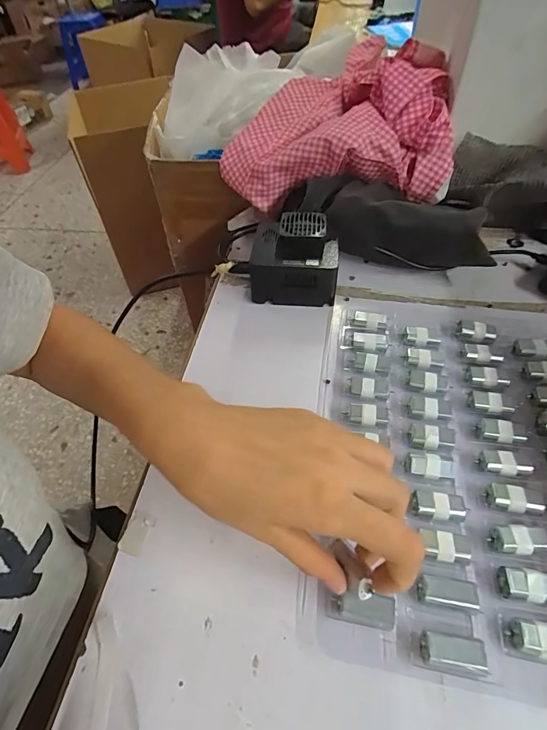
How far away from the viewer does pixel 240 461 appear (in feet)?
0.61

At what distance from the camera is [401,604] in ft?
0.75

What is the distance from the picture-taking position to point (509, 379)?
314mm

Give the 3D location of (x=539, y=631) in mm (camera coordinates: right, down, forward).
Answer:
(130, 130, 213)

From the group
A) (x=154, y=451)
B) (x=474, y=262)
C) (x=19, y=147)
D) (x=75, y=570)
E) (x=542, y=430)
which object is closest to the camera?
(x=154, y=451)

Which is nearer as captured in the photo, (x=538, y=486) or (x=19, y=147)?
(x=538, y=486)

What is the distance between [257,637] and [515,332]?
0.29 m

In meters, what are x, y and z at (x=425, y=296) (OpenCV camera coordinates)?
(0.141, -0.065, 0.388)

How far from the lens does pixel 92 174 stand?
1.19 meters

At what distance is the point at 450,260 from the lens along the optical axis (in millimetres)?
379

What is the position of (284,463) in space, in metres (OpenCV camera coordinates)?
(0.005, 0.044, 0.189)

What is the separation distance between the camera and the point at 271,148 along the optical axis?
42.4 cm

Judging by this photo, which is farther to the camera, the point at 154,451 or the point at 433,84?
the point at 433,84

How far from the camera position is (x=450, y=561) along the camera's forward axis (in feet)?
0.78

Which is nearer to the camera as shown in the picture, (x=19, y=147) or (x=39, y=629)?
(x=39, y=629)

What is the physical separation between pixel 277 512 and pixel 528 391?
0.737 feet

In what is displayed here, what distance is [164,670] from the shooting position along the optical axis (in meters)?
0.21

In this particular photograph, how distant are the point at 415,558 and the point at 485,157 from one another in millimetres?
406

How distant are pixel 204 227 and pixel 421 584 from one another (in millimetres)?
441

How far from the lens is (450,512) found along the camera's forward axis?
253 millimetres

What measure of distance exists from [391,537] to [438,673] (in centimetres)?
8.0

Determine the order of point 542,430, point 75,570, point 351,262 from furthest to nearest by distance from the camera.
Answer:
point 351,262 > point 542,430 > point 75,570

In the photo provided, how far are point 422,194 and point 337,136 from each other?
0.11 metres
